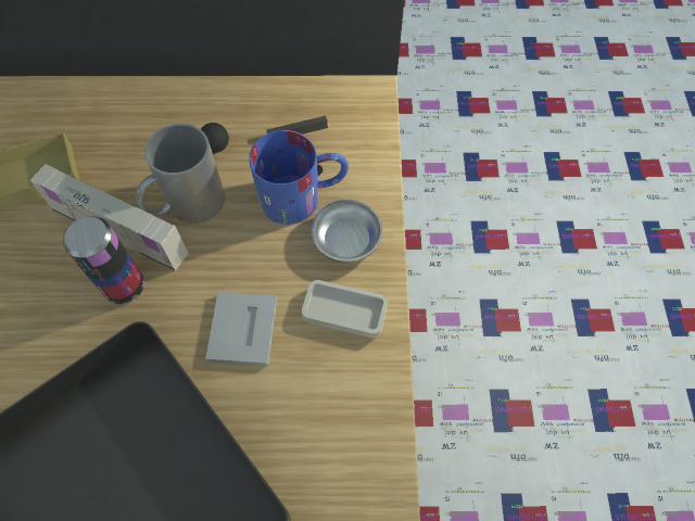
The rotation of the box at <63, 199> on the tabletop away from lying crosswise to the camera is 27°.
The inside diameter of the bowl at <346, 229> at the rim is 9 cm.
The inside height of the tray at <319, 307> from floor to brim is 1 cm.
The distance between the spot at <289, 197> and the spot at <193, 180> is 12 cm.
